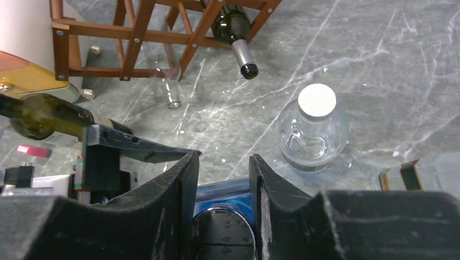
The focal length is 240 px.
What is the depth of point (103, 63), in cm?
60.5
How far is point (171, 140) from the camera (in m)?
0.502
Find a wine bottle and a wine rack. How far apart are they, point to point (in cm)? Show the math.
Wine bottle: pixel (48, 120), depth ≈ 35.0 cm
Wine rack: pixel (68, 27), depth ≈ 33.6 cm
Gap in the image plane ≈ 14.0 cm
Depth gap = 35.0 − 33.6 = 1.4 cm
Straight-line distance = √(gap in the image plane² + depth gap²) = √(14.0² + 1.4²) = 14.1 cm
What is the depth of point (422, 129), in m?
0.392
